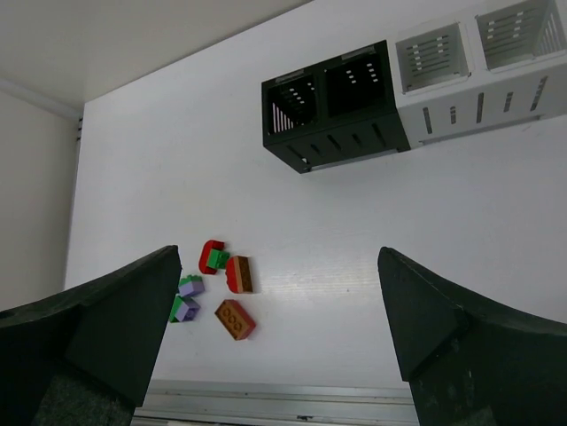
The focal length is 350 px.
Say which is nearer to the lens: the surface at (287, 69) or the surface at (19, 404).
The surface at (19, 404).
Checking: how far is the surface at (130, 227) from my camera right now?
773 millimetres.
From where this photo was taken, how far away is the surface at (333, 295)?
540 millimetres.
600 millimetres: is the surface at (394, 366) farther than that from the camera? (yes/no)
No.
